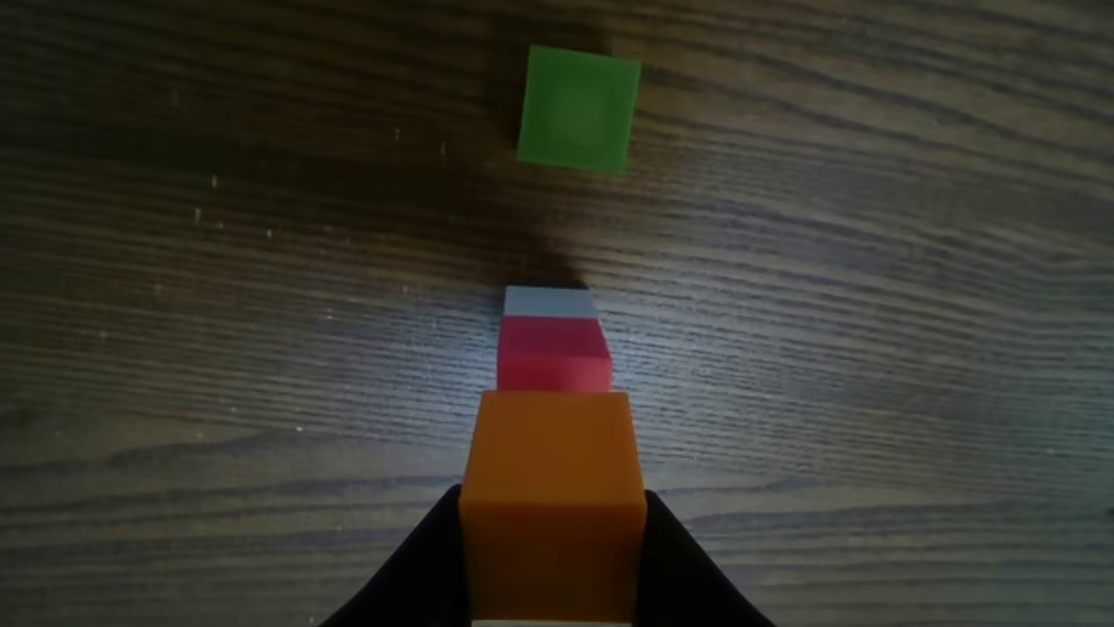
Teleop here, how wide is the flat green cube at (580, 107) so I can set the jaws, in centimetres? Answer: Around 2.6 centimetres across.
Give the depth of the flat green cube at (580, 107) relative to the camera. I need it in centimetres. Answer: Maybe 13.1 centimetres.
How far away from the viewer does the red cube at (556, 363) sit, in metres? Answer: Looks like 0.123 metres.
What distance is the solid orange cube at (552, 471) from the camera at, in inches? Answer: I'd say 3.4 inches.
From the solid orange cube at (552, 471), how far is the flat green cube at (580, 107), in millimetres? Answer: Straight line: 86 millimetres.
